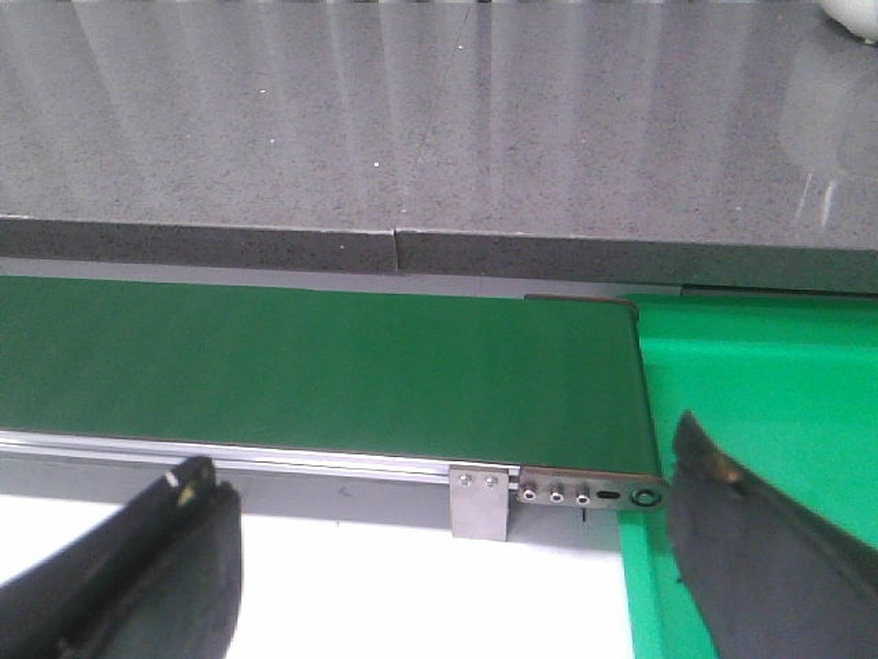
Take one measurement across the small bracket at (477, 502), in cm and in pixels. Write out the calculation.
Physical size ~ 3.3 cm
Edge pixels: (450, 501), (508, 504)
Size in pixels = sqrt((508 - 450)**2 + (504 - 501)**2) = 58 px
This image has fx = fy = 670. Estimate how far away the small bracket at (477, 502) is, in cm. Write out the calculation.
Depth = focal length * physical size / size in pixels = 670 * 3.3 / 58 = 38.1 cm
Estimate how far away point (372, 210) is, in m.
0.553
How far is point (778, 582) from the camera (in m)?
0.082
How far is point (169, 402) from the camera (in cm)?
42.0
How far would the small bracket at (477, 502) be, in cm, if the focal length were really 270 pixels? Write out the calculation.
Depth = focal length * physical size / size in pixels = 270 * 3.3 / 58 = 15.4 cm
